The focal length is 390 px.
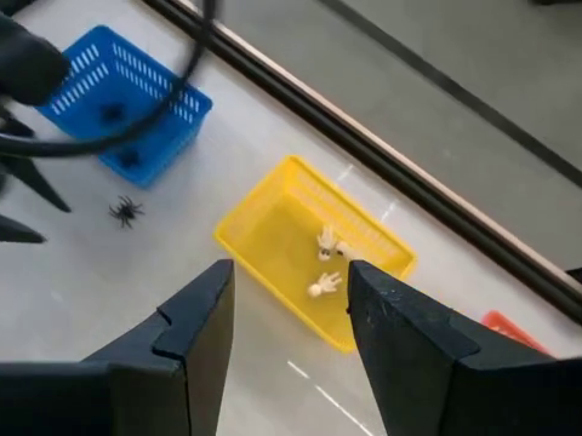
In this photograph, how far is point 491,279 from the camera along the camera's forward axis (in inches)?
16.94

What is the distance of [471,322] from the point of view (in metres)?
0.07

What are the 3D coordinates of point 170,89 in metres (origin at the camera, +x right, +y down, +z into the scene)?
(-0.125, -0.133, 0.397)

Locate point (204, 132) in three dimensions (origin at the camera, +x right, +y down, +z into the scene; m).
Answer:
(-0.097, -0.095, 0.431)

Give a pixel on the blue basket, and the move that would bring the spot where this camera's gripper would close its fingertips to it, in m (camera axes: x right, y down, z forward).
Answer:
(126, 103), offset (-0.185, -0.145, 0.312)

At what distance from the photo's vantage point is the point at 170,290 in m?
0.37

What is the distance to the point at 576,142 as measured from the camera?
169.5 cm

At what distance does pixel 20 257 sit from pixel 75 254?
50mm

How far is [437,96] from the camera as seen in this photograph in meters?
1.65

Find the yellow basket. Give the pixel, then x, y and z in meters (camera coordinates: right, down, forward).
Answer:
[315,262], at (0.024, 0.044, 0.397)

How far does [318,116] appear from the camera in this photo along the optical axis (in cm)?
44.6

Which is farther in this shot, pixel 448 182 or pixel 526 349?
pixel 448 182

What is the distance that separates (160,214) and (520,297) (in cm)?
38.5

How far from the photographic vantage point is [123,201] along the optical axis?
0.39m

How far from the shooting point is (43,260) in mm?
353

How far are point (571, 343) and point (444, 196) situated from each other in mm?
195

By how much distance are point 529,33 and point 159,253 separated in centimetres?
213.0

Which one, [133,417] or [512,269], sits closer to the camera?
[133,417]
